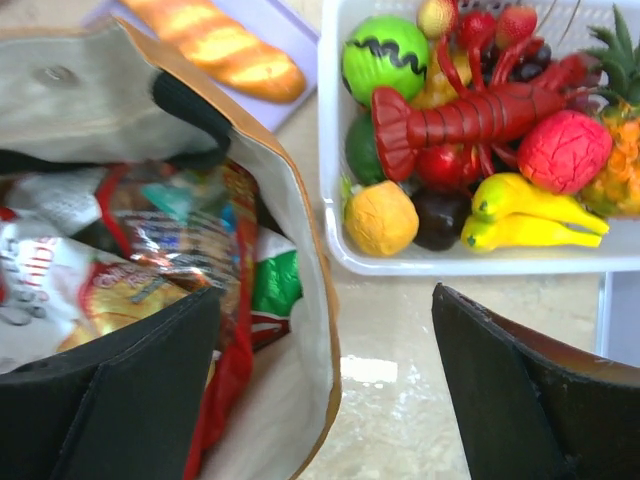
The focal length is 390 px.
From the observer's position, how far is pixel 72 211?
0.754 feet

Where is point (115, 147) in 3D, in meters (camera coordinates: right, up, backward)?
(-0.118, 0.055, -0.217)

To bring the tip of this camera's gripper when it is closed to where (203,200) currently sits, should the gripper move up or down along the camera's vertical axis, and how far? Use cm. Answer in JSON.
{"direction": "up", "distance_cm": 4.8}

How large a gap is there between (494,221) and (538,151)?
6.7cm

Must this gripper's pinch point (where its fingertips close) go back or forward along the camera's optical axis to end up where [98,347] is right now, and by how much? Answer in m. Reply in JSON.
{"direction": "back", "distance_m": 0.063}

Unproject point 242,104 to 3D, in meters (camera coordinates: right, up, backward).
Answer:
(-0.093, 0.154, -0.427)

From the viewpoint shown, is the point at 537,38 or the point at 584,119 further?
the point at 537,38

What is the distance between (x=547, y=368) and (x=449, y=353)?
0.059m

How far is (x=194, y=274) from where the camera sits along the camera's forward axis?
0.782 feet

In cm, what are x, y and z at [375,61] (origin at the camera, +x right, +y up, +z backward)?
(4.0, 15.7, -33.2)

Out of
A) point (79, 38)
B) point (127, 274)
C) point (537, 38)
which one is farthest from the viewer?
point (537, 38)

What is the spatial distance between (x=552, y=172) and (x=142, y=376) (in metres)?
0.335

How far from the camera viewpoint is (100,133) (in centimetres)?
19.8

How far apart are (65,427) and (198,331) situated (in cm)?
6.2

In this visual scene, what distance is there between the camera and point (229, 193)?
270 millimetres

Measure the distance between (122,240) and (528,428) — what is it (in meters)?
0.226

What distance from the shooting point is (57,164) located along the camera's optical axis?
0.231m

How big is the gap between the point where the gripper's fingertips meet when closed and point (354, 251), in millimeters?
198

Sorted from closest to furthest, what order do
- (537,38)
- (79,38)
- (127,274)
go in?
(79,38), (127,274), (537,38)

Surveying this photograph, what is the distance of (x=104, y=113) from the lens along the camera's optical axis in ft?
0.597

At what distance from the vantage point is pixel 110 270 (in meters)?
0.215

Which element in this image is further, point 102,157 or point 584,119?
point 584,119

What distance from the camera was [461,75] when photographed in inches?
13.52

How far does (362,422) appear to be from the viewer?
430 millimetres

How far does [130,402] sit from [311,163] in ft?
1.230

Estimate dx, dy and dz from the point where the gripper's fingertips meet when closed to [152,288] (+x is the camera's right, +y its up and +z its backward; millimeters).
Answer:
(-96, -6, -69)

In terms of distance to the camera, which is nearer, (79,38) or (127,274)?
(79,38)
